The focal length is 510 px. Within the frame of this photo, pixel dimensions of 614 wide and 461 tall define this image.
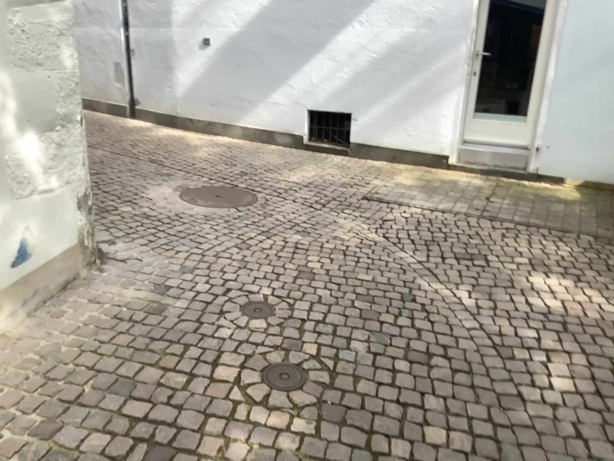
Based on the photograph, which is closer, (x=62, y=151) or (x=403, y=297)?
(x=62, y=151)

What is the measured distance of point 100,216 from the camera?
4020 mm

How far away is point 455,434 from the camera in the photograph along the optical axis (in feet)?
6.60

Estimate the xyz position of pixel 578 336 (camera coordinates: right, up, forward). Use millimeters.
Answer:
(1507, -574, 2775)

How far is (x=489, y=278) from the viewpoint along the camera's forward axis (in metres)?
3.44

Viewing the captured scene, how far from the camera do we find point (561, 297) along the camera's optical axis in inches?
126

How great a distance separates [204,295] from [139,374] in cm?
78

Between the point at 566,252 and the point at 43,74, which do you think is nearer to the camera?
the point at 43,74

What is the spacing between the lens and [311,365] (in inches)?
93.4

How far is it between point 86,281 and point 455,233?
2852 millimetres

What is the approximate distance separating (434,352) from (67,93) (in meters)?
2.33

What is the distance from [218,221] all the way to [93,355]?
2001 millimetres

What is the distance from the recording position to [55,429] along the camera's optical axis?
1882 mm

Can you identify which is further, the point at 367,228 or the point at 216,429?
the point at 367,228

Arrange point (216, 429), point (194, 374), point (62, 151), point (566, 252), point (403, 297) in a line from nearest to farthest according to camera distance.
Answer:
point (216, 429)
point (194, 374)
point (62, 151)
point (403, 297)
point (566, 252)

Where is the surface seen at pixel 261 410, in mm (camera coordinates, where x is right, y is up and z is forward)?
(-164, -727, 2059)

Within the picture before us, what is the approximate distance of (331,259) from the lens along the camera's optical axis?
3.63 meters

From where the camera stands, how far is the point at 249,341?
2.53 metres

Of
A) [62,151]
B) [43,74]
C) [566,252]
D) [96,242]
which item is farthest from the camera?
[566,252]

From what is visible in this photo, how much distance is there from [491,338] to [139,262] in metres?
2.19

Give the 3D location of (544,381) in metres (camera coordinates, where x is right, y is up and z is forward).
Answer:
(1.14, -0.71, 2.38)

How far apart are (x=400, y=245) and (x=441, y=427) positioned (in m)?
2.06

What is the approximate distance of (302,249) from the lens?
3752mm
